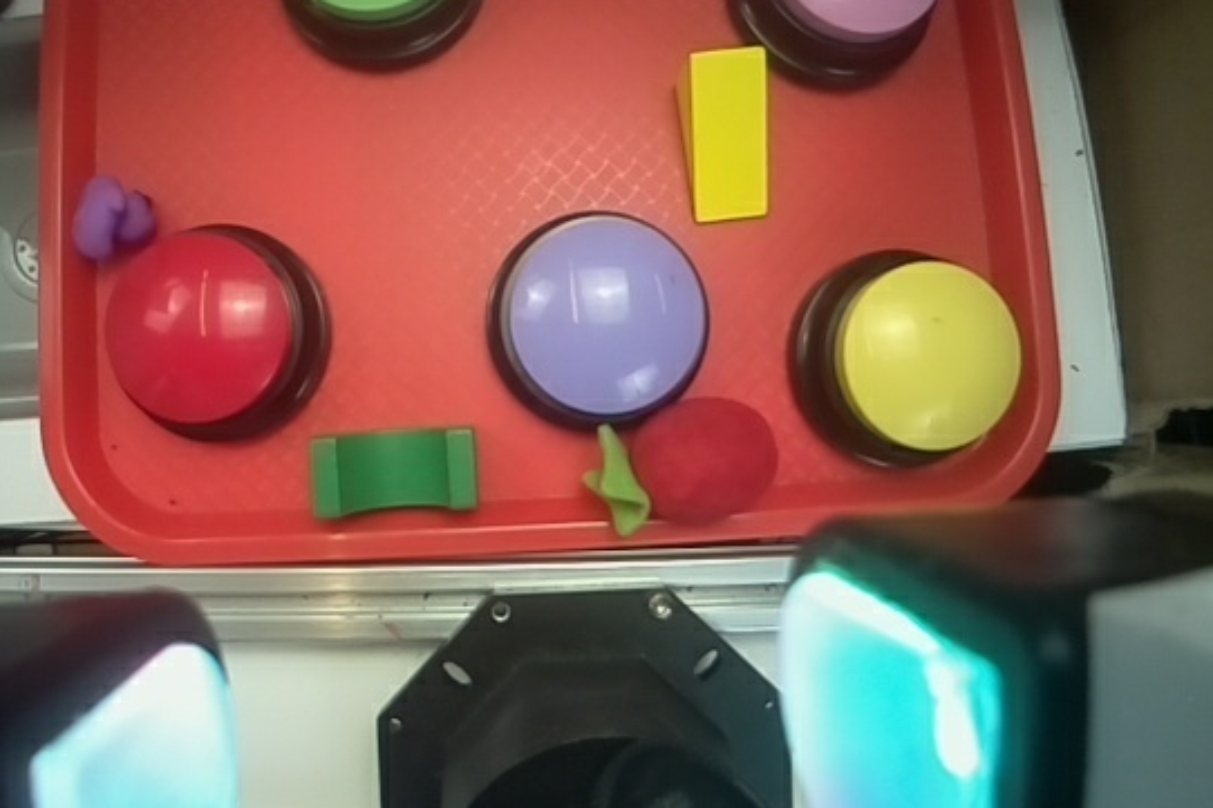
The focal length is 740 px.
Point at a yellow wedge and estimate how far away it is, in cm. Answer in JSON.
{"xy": [728, 130], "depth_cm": 29.2}
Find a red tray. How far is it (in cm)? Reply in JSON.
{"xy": [509, 139], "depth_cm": 30.8}
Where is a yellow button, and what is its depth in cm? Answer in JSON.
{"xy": [925, 356], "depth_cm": 26.8}
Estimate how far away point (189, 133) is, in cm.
30.9
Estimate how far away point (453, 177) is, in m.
0.307
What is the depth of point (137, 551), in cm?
28.8
